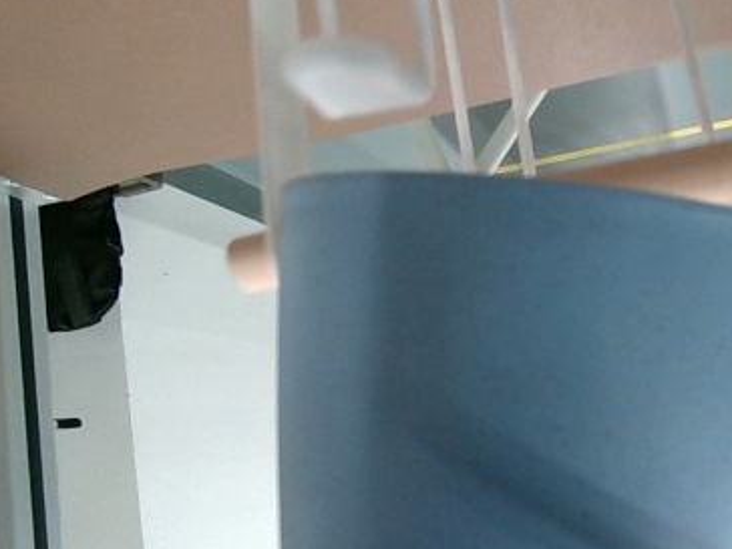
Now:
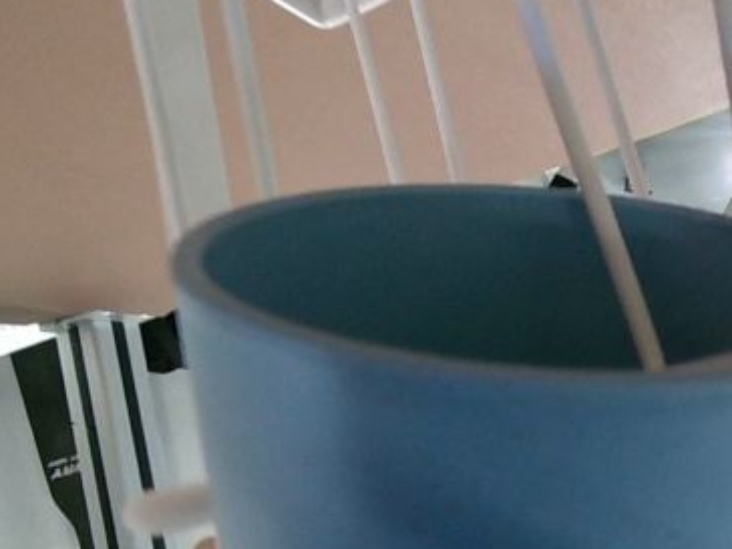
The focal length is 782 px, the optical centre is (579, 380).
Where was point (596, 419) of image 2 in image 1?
moved
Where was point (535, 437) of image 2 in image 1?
moved
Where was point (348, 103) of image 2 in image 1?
out of view
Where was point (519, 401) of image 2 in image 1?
moved
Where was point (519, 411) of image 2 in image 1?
moved
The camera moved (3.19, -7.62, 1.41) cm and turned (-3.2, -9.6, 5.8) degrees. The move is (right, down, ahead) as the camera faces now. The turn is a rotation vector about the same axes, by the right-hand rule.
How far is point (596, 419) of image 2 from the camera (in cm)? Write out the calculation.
Match in image 1: it moved, so can't triangulate
Depth by eye ≈ 6.7 cm
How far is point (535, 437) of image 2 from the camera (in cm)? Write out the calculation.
Match in image 1: it moved, so can't triangulate
Depth by eye ≈ 6.8 cm
